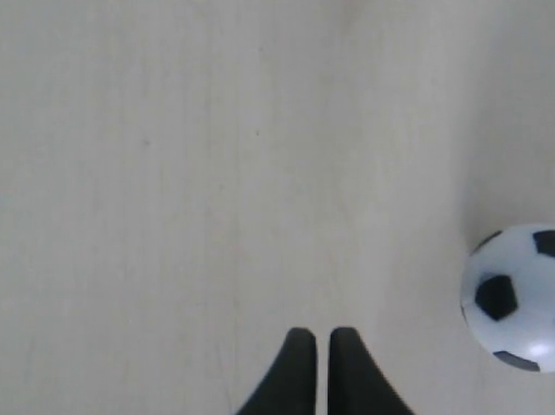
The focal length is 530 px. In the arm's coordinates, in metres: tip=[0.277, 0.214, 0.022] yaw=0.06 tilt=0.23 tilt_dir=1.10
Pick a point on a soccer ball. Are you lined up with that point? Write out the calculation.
Soccer ball: at (540, 292)
Going straight down, the gripper lands at: (315, 328)
Error right in the picture ~ 0.043 m
Error up in the picture ~ 0.019 m
Picture right, in the arm's axes = (cos(yaw), sin(yaw)) = (cos(0.06), sin(0.06)) = (0.998, 0.060)
Picture up, in the arm's axes = (-sin(yaw), cos(yaw)) = (-0.060, 0.998)
Move = error right * picture right + error up * picture up = 0.043 * (0.998, 0.060) + 0.019 * (-0.060, 0.998) = (0.042, 0.022) m
Goal = tip + move = (0.277, 0.214) + (0.042, 0.022) = (0.319, 0.236) m
Length of the move = sqrt(0.042**2 + 0.022**2) = 0.047 m
Lined up (within 0.02 m)? 0.047 >= 0.02, so no
